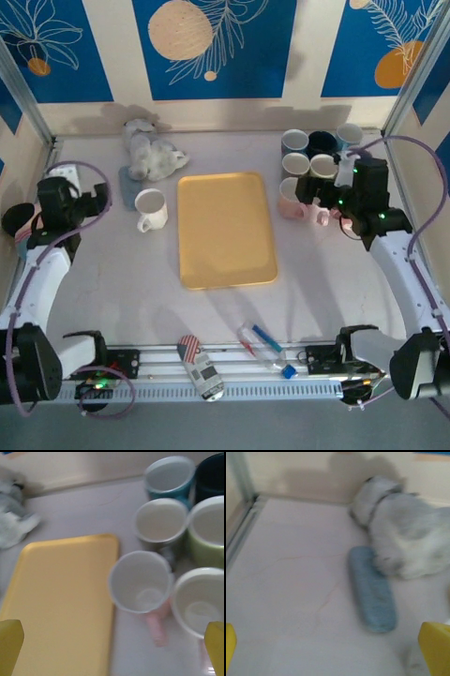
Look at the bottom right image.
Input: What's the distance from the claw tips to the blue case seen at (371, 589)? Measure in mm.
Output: 210 mm.
